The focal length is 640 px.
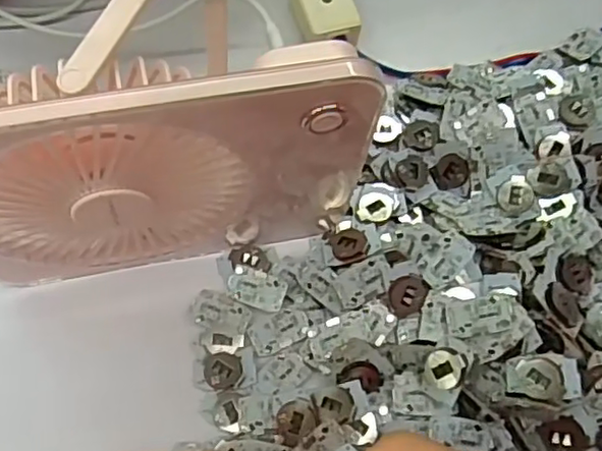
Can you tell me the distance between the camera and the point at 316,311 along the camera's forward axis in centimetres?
32.1

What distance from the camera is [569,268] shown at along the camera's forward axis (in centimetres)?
32.1

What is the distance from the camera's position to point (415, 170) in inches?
13.88

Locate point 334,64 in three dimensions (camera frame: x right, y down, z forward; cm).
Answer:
(1.1, -5.6, 22.9)

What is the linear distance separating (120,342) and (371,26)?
0.245m

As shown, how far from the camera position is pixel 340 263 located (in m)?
0.327

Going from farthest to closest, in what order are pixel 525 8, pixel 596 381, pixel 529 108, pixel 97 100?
1. pixel 525 8
2. pixel 529 108
3. pixel 596 381
4. pixel 97 100

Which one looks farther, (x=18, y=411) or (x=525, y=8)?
(x=525, y=8)

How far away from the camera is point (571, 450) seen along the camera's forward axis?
0.957 ft

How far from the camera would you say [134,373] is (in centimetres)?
30.7

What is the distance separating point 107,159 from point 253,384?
12.5 centimetres

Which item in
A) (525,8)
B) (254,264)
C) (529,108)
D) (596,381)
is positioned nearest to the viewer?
(596,381)

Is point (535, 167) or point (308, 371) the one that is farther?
point (535, 167)

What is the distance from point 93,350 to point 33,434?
0.153 feet

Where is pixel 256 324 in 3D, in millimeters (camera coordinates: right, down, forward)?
(-23, 49, 317)

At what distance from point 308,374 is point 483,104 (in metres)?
0.178

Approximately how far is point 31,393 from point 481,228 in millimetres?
236

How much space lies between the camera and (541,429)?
29.8 centimetres

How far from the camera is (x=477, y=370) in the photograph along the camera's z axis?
30.0 centimetres

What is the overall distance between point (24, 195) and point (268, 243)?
5.15 inches

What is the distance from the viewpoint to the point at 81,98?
213mm

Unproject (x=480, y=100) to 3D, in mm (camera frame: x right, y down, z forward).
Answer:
(99, -69, 368)
